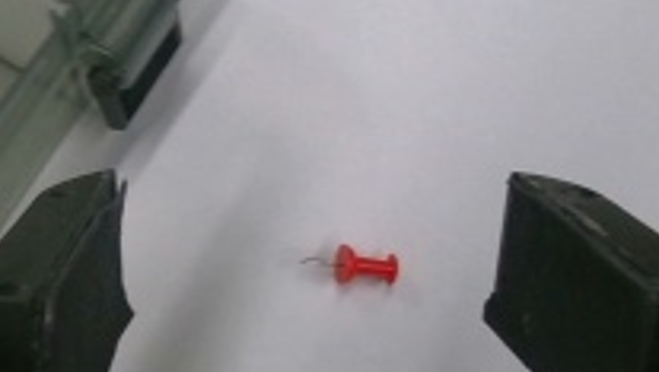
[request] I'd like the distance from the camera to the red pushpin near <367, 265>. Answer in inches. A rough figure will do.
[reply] About 6 in
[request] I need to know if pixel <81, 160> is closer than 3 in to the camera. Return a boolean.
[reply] False
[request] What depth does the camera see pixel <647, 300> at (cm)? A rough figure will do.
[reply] About 7 cm
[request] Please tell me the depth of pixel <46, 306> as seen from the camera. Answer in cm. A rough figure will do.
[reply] About 6 cm
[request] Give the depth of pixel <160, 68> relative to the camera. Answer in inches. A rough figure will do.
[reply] About 6 in
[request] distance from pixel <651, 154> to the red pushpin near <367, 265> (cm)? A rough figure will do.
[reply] About 8 cm
